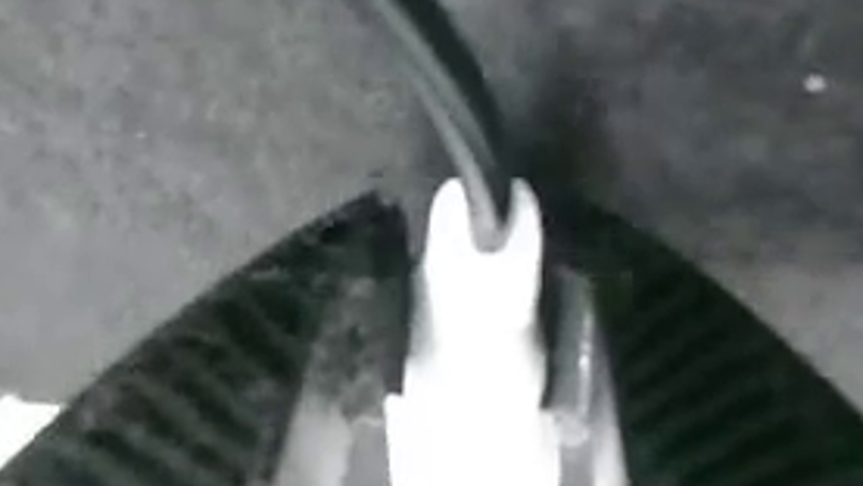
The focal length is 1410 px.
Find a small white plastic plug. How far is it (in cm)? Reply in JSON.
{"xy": [475, 375], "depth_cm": 11.8}
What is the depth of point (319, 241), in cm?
12.1
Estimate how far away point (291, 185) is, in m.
0.132
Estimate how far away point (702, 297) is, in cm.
11.4
